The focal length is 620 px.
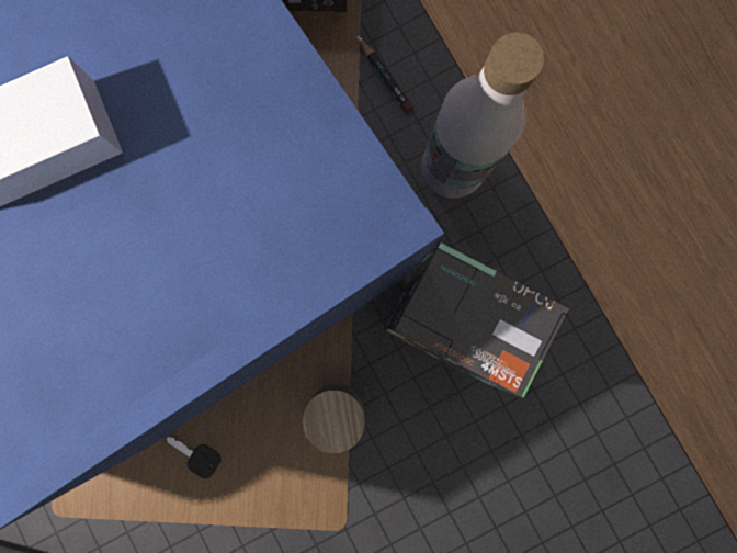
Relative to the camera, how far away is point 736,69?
1545mm

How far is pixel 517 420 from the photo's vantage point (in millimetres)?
569

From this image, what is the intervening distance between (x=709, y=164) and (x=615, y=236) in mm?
277

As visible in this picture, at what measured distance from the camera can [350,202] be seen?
314 mm

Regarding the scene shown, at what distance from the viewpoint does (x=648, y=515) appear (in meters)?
0.564

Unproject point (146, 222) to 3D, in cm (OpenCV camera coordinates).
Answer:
(-11.3, -2.8, 31.1)

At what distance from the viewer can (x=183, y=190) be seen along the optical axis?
0.313 meters

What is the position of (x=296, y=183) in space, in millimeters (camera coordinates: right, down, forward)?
(-36, -47, 314)

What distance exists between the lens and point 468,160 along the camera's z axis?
462 millimetres

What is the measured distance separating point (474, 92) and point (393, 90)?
196mm

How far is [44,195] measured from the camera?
0.311 meters

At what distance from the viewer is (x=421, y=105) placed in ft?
1.944

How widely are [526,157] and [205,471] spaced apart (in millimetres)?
1188

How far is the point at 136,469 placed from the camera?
55.7 cm

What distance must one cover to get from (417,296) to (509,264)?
19.7 centimetres

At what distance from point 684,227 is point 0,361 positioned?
1.524 metres

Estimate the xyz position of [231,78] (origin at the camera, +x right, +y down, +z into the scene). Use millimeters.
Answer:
(-71, -102, 318)

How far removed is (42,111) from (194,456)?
36.3 centimetres
